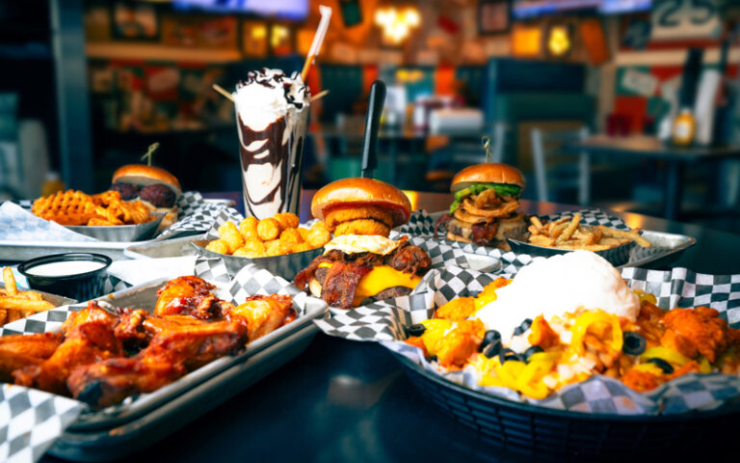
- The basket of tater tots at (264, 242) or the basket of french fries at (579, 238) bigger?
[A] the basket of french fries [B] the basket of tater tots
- A
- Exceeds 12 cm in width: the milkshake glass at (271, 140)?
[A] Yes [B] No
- B
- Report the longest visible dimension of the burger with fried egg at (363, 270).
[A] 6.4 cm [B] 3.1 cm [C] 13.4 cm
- C
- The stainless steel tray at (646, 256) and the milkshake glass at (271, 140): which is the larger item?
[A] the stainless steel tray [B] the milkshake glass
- A
